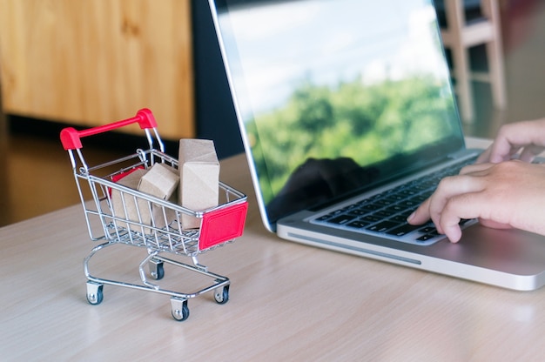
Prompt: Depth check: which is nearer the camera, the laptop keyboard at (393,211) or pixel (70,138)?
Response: Pixel (70,138), I think.

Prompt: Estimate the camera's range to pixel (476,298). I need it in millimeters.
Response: 1086 millimeters or so.

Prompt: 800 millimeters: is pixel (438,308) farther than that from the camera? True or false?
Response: True.

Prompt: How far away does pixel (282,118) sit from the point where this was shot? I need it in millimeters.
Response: About 1261 millimeters.

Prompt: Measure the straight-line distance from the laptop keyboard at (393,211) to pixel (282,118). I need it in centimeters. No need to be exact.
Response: Looks like 15 centimeters.

